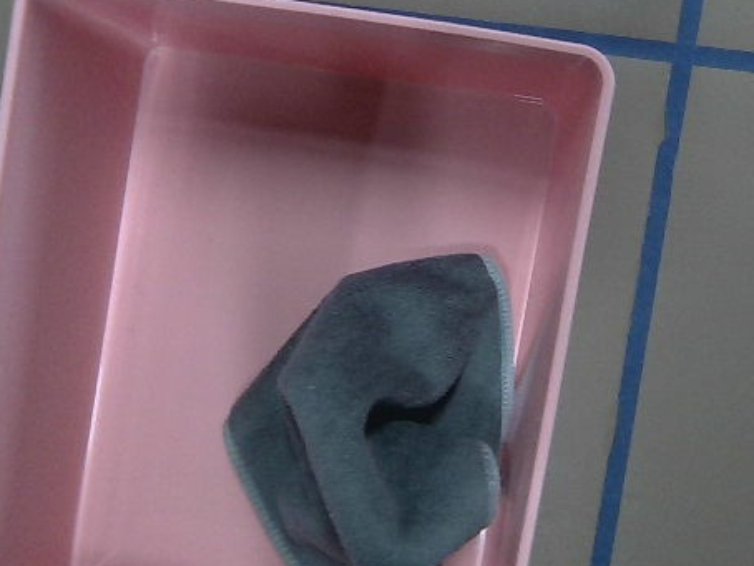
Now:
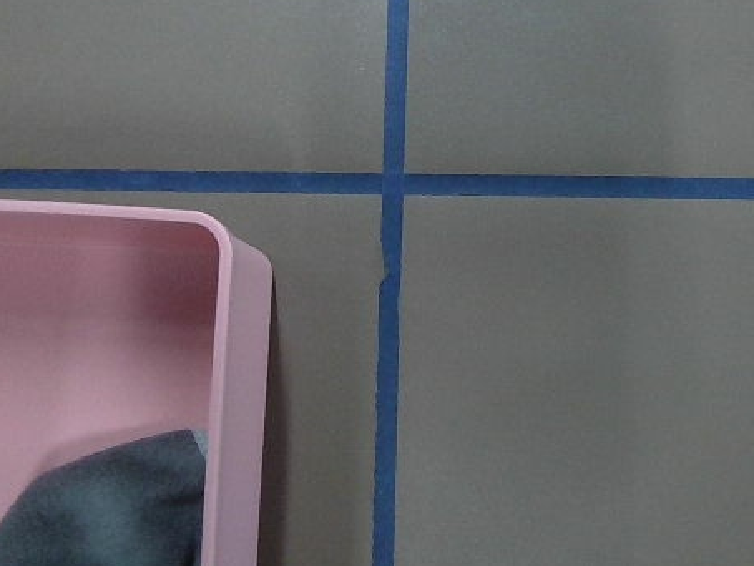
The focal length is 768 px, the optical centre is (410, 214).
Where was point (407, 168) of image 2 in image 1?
[700, 41]
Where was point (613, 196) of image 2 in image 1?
out of view
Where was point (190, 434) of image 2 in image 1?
[478, 258]
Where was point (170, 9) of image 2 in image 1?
out of view
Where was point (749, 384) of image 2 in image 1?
out of view
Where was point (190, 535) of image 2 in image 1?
[473, 343]
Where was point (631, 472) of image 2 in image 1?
out of view
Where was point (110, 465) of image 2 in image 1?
[411, 274]
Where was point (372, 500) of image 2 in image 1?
[628, 336]
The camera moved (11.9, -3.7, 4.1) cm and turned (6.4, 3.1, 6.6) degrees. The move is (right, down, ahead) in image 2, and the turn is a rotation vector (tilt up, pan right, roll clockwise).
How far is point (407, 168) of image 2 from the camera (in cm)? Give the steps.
Match in image 1: (700, 41)
Lens distortion: small
With the camera's turn undone = (700, 41) rotated by (-6.4, -3.1, -6.6) degrees = (632, 103)
Shift in x = 632 - 407 = 225 px
Pixels from centre = 632 - 410 = 222 px
Depth = (focal length · move right - pixels from centre · move ahead) / shift = (768 · 11.9 - 222 · 4.1) / 225 = (9139.2 - 910.2) / 225 = 8229 / 225 = 36.6 cm
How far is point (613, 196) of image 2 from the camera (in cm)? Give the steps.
Match in image 1: out of view, so can't triangulate
Depth by eye ≈ 36.3 cm
